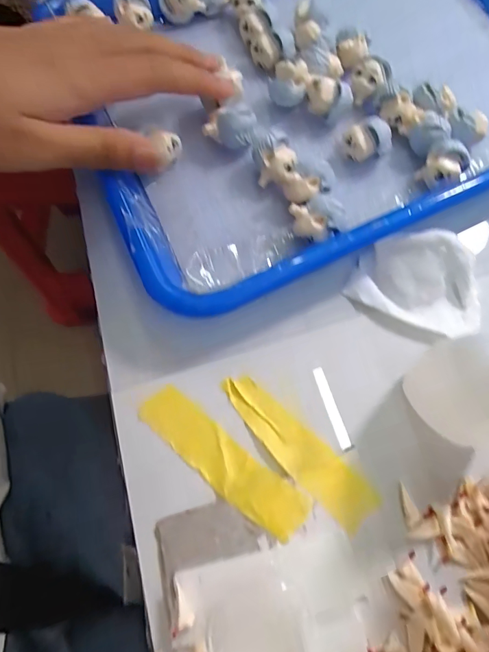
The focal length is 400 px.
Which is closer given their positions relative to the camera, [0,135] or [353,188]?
[0,135]

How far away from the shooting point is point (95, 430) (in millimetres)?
323

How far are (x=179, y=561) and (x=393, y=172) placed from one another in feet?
0.734

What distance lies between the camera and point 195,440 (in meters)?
0.192

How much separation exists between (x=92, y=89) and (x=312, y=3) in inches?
7.00

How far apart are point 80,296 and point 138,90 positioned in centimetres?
75.2

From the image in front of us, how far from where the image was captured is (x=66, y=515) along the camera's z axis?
0.296 m

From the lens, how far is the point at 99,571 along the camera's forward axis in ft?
0.943

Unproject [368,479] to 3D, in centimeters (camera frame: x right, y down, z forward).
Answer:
(5.6, 6.7, 18.1)

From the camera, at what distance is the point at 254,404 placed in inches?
7.70

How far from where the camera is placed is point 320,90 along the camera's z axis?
219 millimetres

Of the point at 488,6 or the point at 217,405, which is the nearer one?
the point at 217,405

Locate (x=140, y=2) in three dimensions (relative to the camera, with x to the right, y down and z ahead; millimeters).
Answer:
(-68, -214, 252)

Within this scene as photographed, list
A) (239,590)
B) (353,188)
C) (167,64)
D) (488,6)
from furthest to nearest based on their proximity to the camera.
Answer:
(488,6), (353,188), (167,64), (239,590)

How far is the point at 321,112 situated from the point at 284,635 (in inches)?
9.98

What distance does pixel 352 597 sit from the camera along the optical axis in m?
0.166

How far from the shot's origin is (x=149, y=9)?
0.841 ft

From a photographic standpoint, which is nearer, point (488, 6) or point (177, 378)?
point (177, 378)

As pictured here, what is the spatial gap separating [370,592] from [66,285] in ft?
2.700

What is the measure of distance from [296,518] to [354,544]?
1.02 inches

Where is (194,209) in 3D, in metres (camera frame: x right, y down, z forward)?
(-0.026, -0.065, 0.218)

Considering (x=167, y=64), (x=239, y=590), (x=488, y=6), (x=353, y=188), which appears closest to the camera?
(x=239, y=590)

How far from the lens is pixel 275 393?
0.643ft
